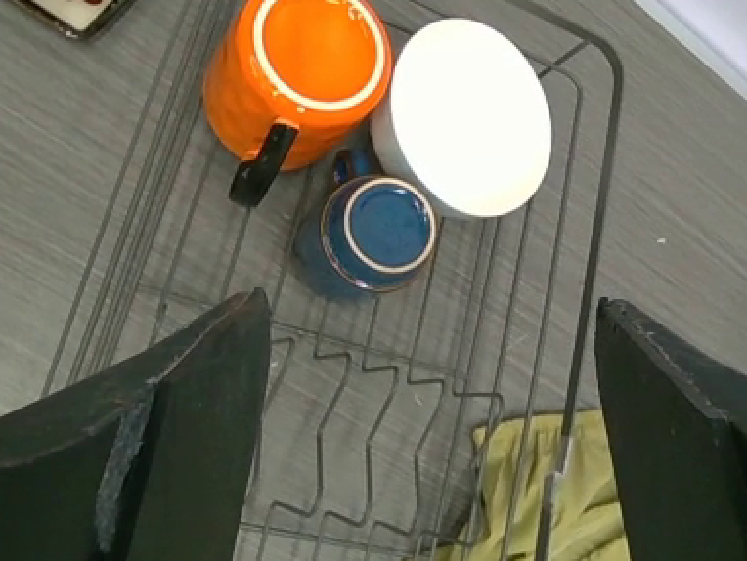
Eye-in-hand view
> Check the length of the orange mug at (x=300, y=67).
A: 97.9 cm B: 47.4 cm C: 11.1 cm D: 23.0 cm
C
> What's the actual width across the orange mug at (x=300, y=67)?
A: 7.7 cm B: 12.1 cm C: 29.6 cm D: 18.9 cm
A
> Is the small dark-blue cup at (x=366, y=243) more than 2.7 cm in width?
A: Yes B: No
A
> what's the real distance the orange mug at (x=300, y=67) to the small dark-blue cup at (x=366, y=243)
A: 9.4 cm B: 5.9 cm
A
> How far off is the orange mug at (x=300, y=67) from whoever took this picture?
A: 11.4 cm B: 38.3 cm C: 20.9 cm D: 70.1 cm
B
